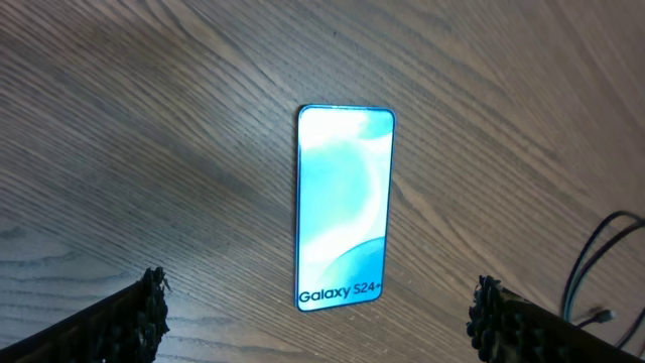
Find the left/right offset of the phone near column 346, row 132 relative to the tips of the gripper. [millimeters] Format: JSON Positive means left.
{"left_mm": -17}
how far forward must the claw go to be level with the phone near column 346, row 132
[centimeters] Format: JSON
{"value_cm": 15.8}
